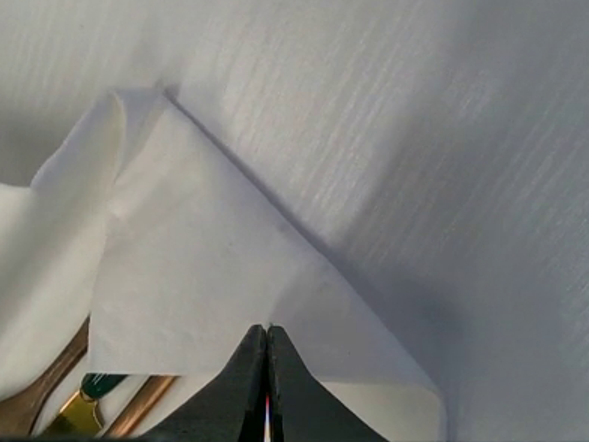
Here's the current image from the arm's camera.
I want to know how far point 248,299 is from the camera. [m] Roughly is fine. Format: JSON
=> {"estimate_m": 0.16}
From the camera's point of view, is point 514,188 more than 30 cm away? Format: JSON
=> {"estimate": false}
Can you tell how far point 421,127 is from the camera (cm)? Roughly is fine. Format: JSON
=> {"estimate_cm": 14}
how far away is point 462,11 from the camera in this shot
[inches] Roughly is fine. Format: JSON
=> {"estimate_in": 5}
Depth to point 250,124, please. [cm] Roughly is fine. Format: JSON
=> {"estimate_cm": 16}
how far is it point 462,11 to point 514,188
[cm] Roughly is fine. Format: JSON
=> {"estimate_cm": 4}
